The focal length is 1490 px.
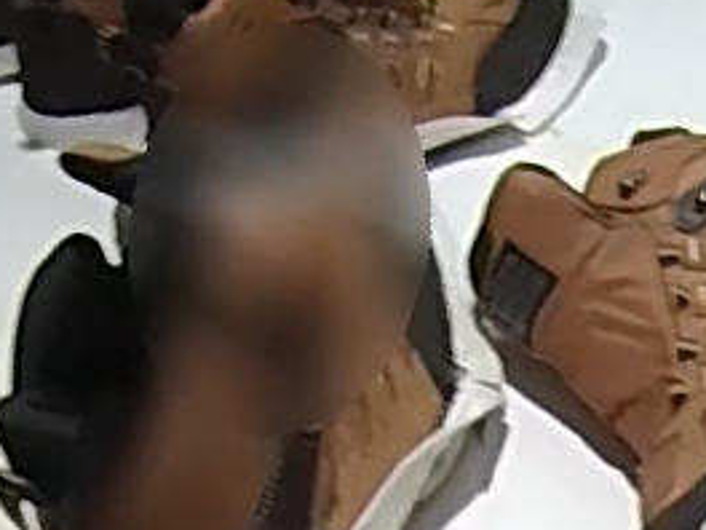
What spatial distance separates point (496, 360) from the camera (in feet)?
2.16

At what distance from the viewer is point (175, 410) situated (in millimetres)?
498

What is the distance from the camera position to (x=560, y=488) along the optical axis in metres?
0.61

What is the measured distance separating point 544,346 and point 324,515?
0.14 m

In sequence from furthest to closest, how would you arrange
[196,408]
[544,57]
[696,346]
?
[544,57], [696,346], [196,408]

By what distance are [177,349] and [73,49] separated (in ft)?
1.34

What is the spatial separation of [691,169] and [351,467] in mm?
211

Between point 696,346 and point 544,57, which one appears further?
point 544,57

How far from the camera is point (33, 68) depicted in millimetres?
868

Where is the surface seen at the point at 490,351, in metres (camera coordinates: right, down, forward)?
(0.060, 0.038, 0.660)

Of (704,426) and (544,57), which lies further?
(544,57)

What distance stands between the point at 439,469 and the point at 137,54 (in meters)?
0.32

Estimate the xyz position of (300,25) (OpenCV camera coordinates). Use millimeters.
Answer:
(-27, -125, 776)

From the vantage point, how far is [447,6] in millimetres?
855

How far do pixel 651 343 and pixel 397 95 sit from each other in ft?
0.90

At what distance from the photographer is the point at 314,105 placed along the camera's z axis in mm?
795

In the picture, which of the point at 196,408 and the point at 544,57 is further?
the point at 544,57

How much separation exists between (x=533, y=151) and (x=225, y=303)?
35.8 centimetres

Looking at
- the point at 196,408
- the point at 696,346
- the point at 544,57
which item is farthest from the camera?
the point at 544,57

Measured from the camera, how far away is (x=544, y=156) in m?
0.83

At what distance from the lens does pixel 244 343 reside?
0.51 metres

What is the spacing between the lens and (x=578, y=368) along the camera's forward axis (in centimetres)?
60.8

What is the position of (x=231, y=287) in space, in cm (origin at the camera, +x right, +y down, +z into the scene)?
(-4.2, 0.8, 51.5)
